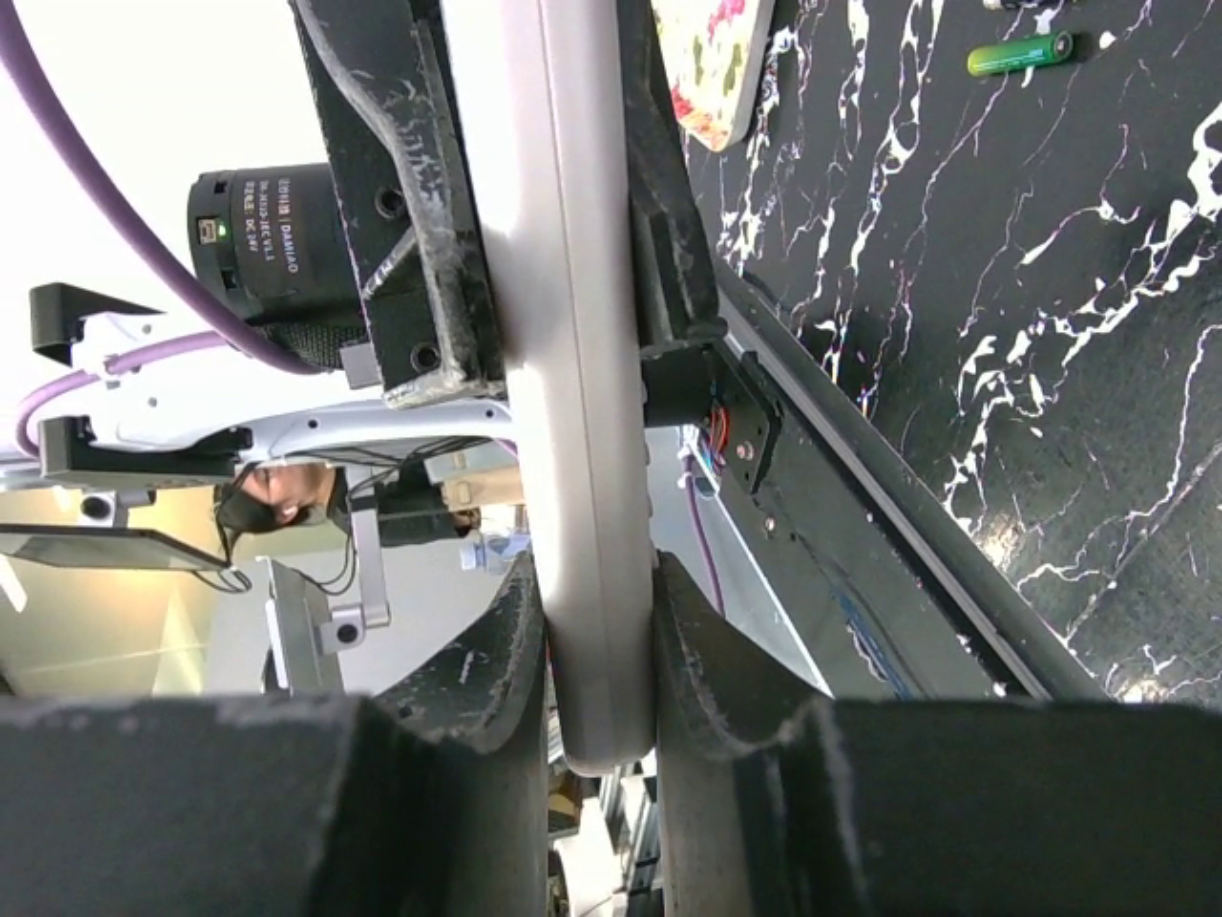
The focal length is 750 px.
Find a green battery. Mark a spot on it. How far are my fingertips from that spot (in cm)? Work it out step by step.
Where the fingertips would meet: at (609, 564), depth ≈ 14.9 cm
Green battery: at (1045, 48), depth ≈ 27.1 cm
Forward = object depth − fingertip depth = 27.1 − 14.9 = 12.2 cm
Right of the fingertips ≈ 15.8 cm
Down from the fingertips ≈ -17.3 cm
Total distance = √(forward² + right² + down²) = √(12.2² + 15.8² + (-17.3)²) = 26.4 cm
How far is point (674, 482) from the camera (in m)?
0.692
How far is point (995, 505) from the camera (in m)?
0.329
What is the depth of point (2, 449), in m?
0.770
